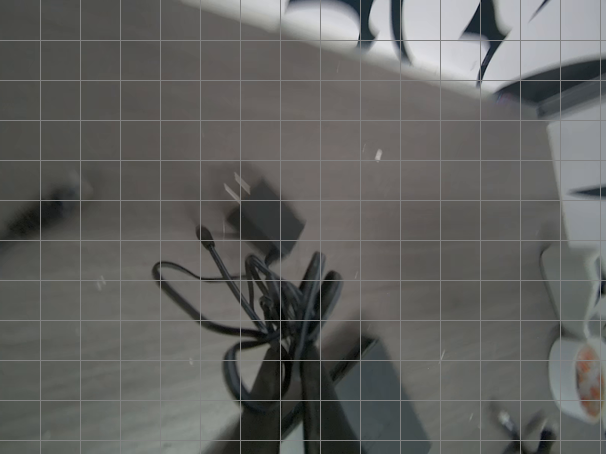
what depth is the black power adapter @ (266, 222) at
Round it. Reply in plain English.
Maybe 19 centimetres.
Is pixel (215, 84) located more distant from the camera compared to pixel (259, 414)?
yes
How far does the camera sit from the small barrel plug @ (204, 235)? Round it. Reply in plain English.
Approximately 19 centimetres.
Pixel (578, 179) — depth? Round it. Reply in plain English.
Looks like 48 centimetres.
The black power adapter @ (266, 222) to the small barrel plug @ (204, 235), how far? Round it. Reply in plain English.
roughly 5 centimetres
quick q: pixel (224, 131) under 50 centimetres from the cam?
yes
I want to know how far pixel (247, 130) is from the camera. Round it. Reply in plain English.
Approximately 22 centimetres.
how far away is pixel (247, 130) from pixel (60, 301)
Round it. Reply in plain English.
Around 17 centimetres, point to point.
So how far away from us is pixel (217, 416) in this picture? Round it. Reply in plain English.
18 centimetres or so.
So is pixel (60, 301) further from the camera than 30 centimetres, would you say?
no
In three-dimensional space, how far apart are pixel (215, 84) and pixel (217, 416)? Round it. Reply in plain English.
Somewhere around 24 centimetres.
